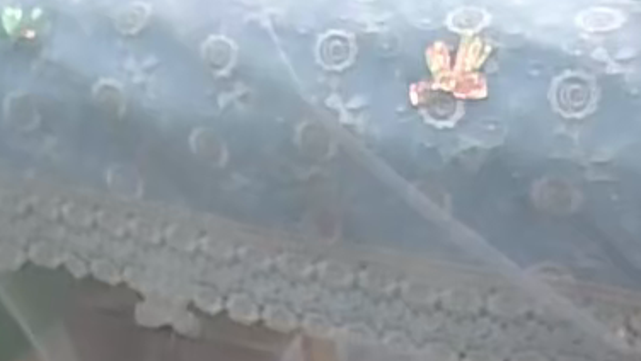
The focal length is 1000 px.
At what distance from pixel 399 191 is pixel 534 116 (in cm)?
8.0

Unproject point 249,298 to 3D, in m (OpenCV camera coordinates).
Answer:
(-0.042, 0.071, 0.605)

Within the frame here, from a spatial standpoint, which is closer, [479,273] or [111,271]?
[479,273]

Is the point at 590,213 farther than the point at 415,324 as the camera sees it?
No

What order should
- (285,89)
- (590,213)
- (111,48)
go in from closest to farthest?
(590,213) < (285,89) < (111,48)

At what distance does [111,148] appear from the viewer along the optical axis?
0.60 metres

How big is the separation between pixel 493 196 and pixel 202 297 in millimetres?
209

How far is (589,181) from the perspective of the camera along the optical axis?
0.47 meters

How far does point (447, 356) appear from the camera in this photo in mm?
551

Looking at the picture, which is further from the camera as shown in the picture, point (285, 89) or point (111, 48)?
point (111, 48)

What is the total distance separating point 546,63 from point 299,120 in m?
0.13

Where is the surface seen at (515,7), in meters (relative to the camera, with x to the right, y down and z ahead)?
(0.101, -0.090, 0.515)

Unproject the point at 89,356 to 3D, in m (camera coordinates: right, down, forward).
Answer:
(-0.247, 0.191, 1.096)

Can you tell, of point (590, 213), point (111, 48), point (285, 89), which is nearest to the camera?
point (590, 213)

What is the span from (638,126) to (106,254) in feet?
1.14

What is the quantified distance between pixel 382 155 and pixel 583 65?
11.0 centimetres

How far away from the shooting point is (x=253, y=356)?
1175 mm

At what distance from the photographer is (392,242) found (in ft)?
1.75

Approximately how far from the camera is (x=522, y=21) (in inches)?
19.82

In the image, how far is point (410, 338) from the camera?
55.8 cm

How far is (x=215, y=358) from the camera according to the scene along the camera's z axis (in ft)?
3.81

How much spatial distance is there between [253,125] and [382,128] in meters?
0.08

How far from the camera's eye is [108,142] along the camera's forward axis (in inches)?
23.45
